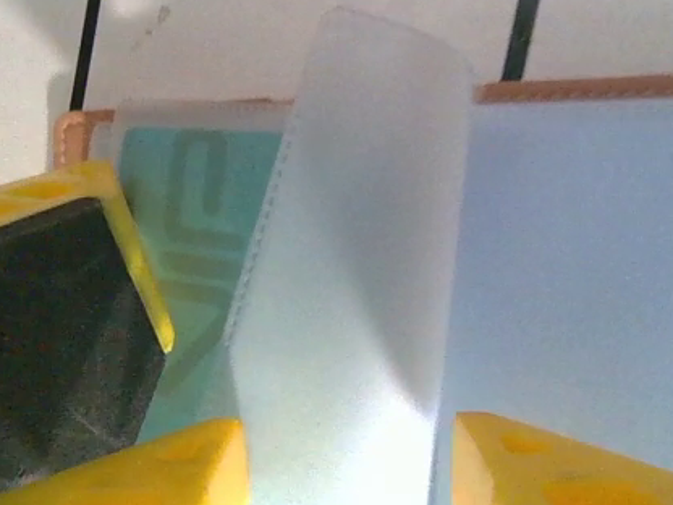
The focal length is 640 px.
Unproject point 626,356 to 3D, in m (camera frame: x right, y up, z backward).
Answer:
(0.052, -0.018, -0.115)

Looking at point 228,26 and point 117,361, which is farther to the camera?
point 228,26

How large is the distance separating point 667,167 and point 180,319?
0.097 meters

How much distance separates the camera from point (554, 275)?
0.118 m

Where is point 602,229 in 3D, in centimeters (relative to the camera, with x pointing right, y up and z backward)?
(4.8, 0.4, -11.5)

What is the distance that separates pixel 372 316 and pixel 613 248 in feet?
0.147

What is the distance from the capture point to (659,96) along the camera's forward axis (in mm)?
110

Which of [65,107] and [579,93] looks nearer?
[579,93]

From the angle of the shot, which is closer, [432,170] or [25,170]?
[432,170]

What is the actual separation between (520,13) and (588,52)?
0.048 ft

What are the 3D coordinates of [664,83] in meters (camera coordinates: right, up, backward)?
(0.057, 0.030, -0.110)

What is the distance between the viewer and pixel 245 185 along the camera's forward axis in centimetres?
12.6

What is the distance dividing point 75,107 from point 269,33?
0.176 feet

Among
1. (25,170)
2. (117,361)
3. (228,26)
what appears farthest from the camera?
(25,170)

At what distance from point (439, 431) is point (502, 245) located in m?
0.037

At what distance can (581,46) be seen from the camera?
0.375ft

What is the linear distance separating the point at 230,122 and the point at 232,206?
0.059 ft

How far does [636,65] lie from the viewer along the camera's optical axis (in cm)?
11.2

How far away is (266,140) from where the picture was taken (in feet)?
0.410

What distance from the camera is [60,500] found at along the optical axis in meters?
0.070

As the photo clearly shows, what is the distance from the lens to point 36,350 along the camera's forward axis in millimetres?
88

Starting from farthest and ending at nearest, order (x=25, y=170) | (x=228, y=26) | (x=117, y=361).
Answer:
(x=25, y=170) > (x=228, y=26) > (x=117, y=361)

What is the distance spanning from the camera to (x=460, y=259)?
0.123 meters
